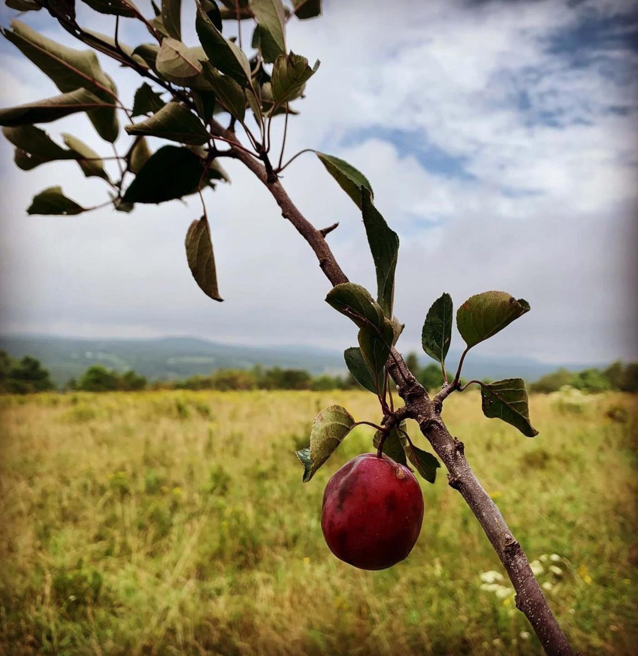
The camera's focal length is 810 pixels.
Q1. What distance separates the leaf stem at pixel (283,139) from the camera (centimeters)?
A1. around 56.0 centimeters

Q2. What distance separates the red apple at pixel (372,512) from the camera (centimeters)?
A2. around 46.7 centimeters

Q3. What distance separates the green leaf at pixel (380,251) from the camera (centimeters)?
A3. around 43.3 centimeters

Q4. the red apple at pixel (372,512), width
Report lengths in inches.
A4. around 2.3 inches

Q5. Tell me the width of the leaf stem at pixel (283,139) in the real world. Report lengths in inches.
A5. around 0.1 inches

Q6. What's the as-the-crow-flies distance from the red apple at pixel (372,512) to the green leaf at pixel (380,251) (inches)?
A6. around 6.0 inches

